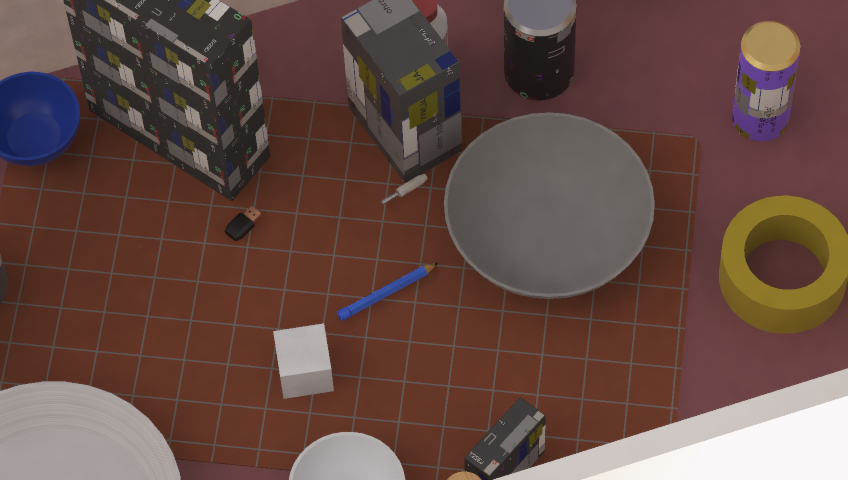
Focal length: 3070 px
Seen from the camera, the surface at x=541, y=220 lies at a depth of 2.81 m.
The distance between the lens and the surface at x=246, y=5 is 3.42 m.
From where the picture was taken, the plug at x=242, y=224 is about 2.81 m away.
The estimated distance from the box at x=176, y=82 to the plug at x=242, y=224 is 0.18 m.
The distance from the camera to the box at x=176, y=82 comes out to 2.70 m.
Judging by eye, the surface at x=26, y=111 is 2.88 m from the camera.
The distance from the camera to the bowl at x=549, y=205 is 2.82 m.
